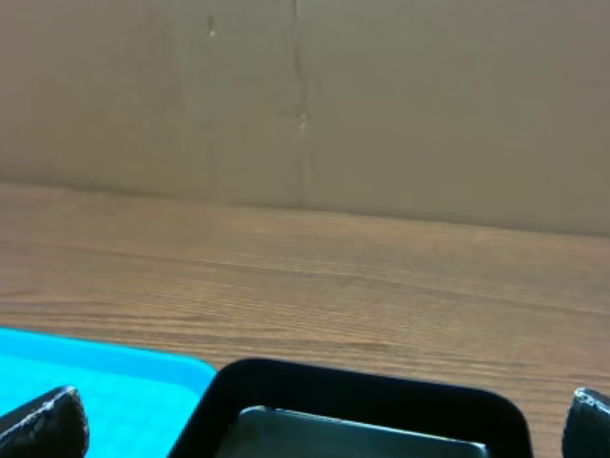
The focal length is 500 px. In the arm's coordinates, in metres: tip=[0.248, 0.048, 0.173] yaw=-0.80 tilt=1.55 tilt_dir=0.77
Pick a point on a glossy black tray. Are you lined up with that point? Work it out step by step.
Glossy black tray: pixel (358, 395)
Going straight down, the gripper lands: below the image
Gap right in the image ≈ 0.023 m
Gap up in the image ≈ 0.171 m
Image right, in the arm's axes = (cos(yaw), sin(yaw)) = (cos(-0.80), sin(-0.80)) = (0.697, -0.717)
Image up, in the arm's axes = (-sin(yaw), cos(yaw)) = (0.717, 0.697)
Move = gap right × image right + gap up × image up = 0.023 × (0.697, -0.717) + 0.171 × (0.717, 0.697) = (0.139, 0.103) m
New position = tip + move = (0.248, 0.048) + (0.139, 0.103) = (0.387, 0.151) m
Distance to move = √(0.139² + 0.103²) = 0.173 m
Lined up (within 0.02 m)? 0.173 ≥ 0.02, so no
